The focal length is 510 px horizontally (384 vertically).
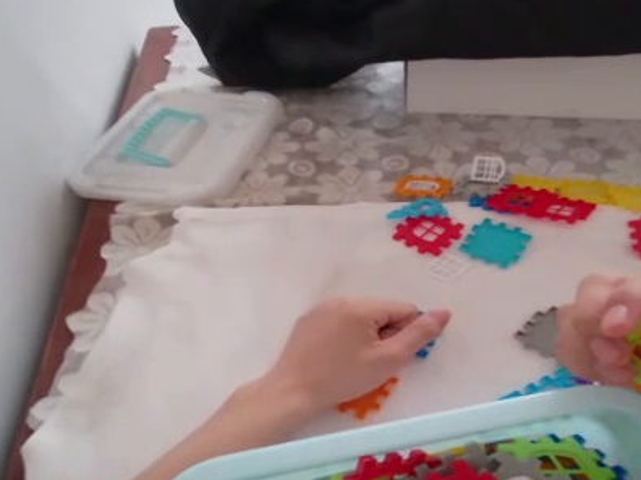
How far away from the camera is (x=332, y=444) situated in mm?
210

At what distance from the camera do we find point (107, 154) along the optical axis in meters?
0.616

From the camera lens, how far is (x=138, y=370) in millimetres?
379

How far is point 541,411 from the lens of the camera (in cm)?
21.2

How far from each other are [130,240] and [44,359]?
16.2 centimetres

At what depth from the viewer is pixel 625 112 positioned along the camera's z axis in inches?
23.24

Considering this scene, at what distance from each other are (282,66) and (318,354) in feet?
1.524

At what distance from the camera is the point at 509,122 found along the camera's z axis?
23.75 inches

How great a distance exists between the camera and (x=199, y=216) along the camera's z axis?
0.484 meters

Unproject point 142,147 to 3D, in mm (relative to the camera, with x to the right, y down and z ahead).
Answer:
(-194, -131, 616)

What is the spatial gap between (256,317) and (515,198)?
0.897ft

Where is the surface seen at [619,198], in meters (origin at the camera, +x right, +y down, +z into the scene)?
(0.282, -0.052, 0.476)

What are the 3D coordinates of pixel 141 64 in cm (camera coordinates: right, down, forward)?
(-24.6, -31.9, 80.7)

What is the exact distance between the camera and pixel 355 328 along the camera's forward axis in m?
0.326

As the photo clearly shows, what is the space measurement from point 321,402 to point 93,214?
381 mm

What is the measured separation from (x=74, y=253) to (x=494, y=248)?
394mm

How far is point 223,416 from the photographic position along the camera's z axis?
30.7cm
